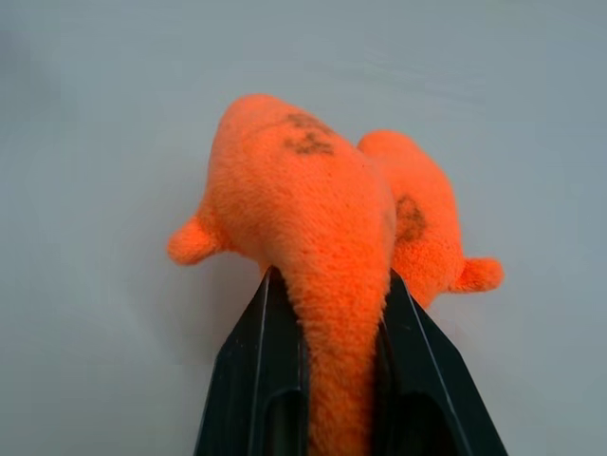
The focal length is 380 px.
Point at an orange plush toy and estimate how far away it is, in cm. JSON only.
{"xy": [432, 266], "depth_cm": 11.1}
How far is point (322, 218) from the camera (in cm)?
7.3
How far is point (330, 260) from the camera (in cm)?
6.8
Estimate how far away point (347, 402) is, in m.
0.061
